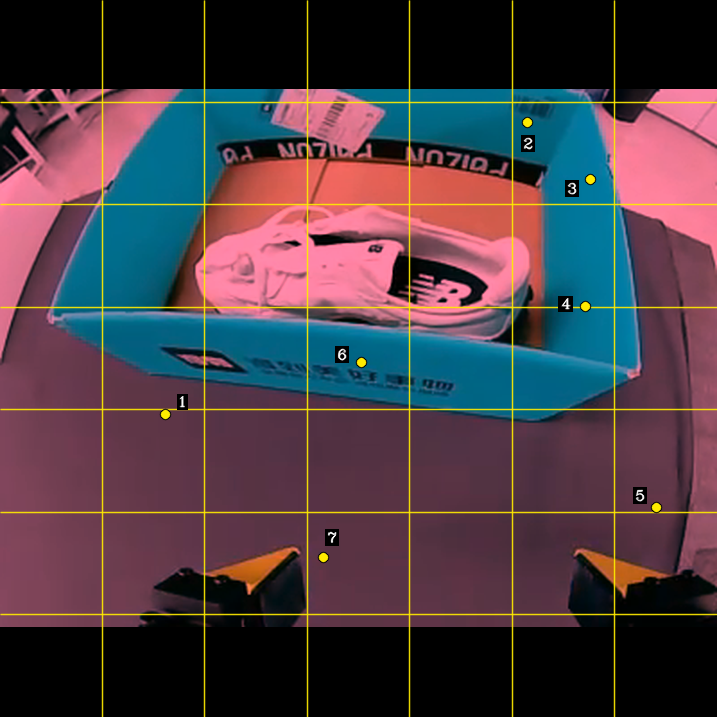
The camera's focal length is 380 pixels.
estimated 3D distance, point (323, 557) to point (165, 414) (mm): 211
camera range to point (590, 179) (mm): 233
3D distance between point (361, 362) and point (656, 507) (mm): 320
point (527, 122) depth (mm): 294
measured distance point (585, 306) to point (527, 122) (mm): 211
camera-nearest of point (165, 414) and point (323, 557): point (323, 557)
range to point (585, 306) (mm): 233
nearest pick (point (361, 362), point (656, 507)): point (361, 362)
